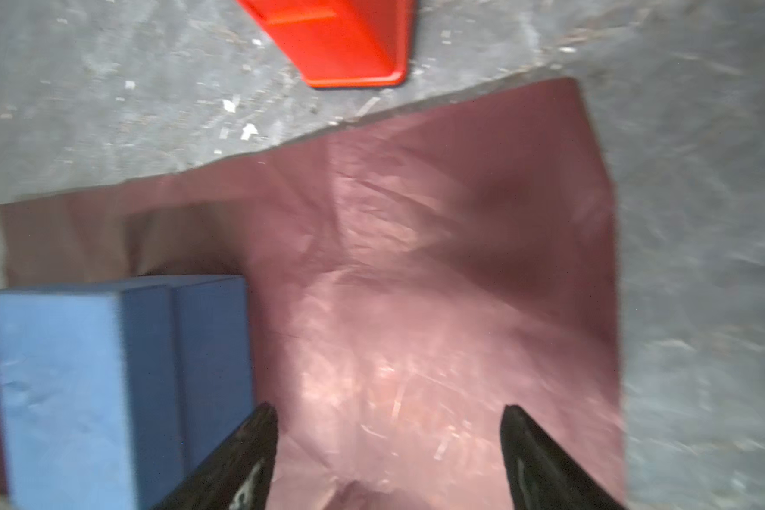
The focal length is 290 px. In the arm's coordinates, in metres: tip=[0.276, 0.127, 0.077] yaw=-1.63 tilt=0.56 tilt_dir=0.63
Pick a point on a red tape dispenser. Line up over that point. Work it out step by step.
Red tape dispenser: pixel (343, 38)
Where the gripper would land: (434, 345)
Offset right in the image: about -0.029 m
Offset up in the image: about 0.133 m
Image right, in the arm's axes = (cos(yaw), sin(yaw)) = (cos(-1.63), sin(-1.63)) = (-0.059, -0.998)
Image up, in the arm's axes = (-sin(yaw), cos(yaw)) = (0.998, -0.059)
Move = offset right * image right + offset up * image up = -0.029 * (-0.059, -0.998) + 0.133 * (0.998, -0.059) = (0.134, 0.021) m
Target = tip + move = (0.276, 0.127) + (0.134, 0.021) = (0.410, 0.148) m
Distance to move = sqrt(0.134^2 + 0.021^2) = 0.136 m
Already lined up (within 0.02 m)? 0.136 >= 0.02, so no
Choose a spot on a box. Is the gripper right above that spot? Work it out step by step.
Box: pixel (84, 372)
Where the gripper would land: (434, 345)
Offset right in the image: about -0.163 m
Offset up in the image: about -0.008 m
Image right, in the arm's axes = (cos(yaw), sin(yaw)) = (cos(-1.63), sin(-1.63)) = (-0.059, -0.998)
Image up, in the arm's axes = (-sin(yaw), cos(yaw)) = (0.998, -0.059)
Move = offset right * image right + offset up * image up = -0.163 * (-0.059, -0.998) + (-0.008) * (0.998, -0.059) = (0.002, 0.163) m
Target = tip + move = (0.276, 0.127) + (0.002, 0.163) = (0.278, 0.290) m
Distance to move = sqrt(0.002^2 + 0.163^2) = 0.163 m
Lined up (within 0.02 m)? 0.163 >= 0.02, so no
